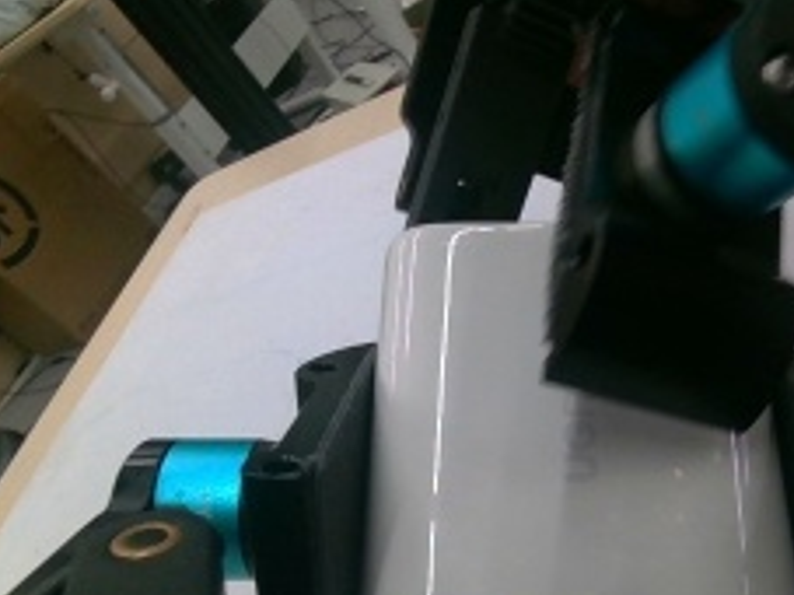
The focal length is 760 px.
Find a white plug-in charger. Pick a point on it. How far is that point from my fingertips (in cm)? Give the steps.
Where the fingertips would meet: at (561, 446), depth ≈ 11.4 cm
White plug-in charger: at (582, 526), depth ≈ 8.6 cm
Forward = object depth - fingertip depth = 8.6 - 11.4 = -2.8 cm
Right of the fingertips ≈ 0.0 cm
Down from the fingertips ≈ 0.7 cm
Total distance = √(forward² + right² + down²) = √((-2.8)² + 0.0² + 0.7²) = 2.9 cm
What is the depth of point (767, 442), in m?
0.09
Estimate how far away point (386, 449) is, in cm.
9.1
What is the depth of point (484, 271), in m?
0.10
